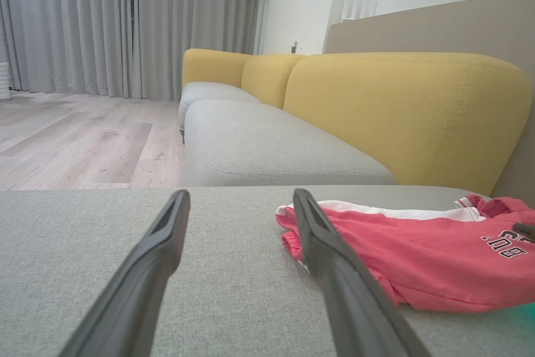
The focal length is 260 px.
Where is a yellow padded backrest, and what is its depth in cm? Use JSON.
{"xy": [427, 110], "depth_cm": 68.9}
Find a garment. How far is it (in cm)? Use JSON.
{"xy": [451, 262], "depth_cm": 21.9}
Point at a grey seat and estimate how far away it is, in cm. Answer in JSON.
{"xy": [11, 254], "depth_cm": 24.2}
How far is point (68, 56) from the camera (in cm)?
303.5
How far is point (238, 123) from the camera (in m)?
0.924
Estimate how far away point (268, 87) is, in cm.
187.4
